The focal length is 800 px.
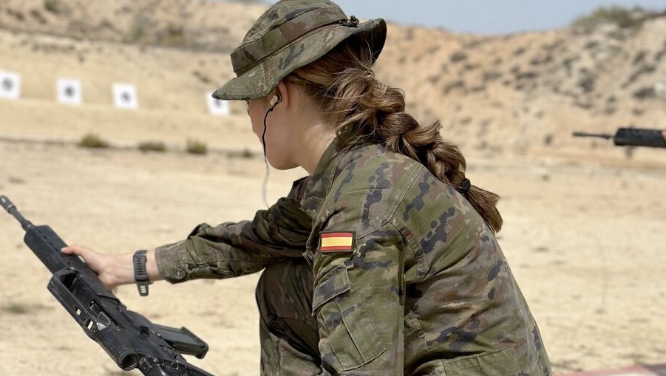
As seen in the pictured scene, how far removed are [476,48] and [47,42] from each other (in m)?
16.7

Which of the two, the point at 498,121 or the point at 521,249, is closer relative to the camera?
the point at 521,249

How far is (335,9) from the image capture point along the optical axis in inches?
72.4

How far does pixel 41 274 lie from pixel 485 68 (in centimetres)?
2715

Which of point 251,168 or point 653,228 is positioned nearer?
point 653,228

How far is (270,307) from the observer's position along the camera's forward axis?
7.86 ft

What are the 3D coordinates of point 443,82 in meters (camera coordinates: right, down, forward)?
(4.35, -4.17, 31.47)

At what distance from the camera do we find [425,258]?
1.62 metres

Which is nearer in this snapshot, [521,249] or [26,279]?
[26,279]

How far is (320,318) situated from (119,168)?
11.3 meters

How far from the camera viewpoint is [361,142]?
1.76m

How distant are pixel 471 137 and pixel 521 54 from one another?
5346 mm

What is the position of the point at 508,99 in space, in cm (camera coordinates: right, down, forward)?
(629, -317, 2851)

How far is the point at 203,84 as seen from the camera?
29.8m

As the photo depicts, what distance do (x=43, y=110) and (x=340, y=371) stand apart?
20492mm

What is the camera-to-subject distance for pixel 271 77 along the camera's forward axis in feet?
5.70

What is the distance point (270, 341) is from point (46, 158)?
11106 mm

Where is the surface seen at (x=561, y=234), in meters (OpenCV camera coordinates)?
(2.65, 0.54, 9.27)

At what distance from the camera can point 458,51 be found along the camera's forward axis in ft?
109

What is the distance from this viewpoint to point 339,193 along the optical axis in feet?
5.34

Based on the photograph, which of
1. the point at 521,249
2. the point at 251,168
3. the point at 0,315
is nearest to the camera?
the point at 0,315

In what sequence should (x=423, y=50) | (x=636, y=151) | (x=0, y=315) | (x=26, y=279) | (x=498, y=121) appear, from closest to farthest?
(x=0, y=315) < (x=26, y=279) < (x=636, y=151) < (x=498, y=121) < (x=423, y=50)

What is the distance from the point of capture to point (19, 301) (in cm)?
487
